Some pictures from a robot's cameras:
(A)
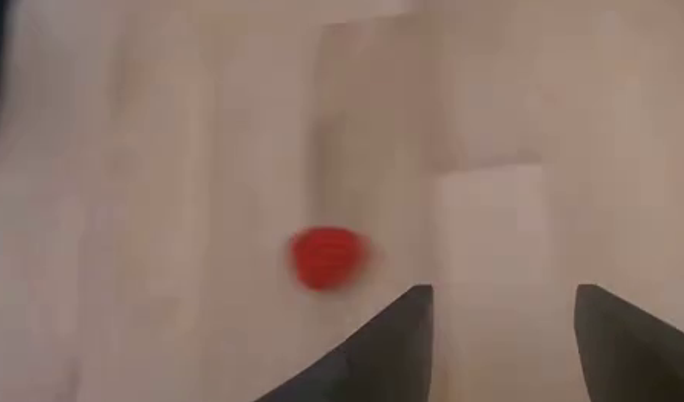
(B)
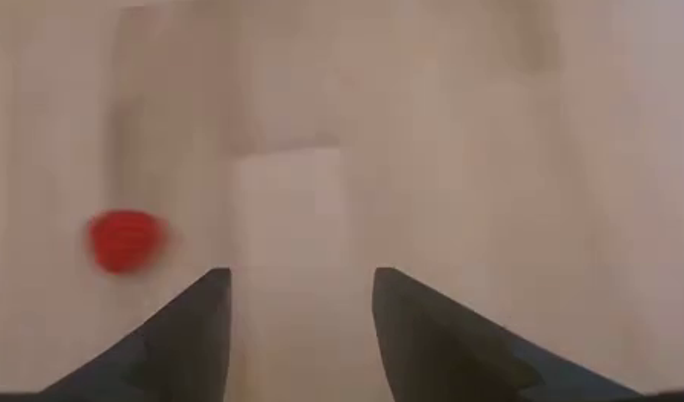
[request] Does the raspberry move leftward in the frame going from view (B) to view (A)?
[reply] no
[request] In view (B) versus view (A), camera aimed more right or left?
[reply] right
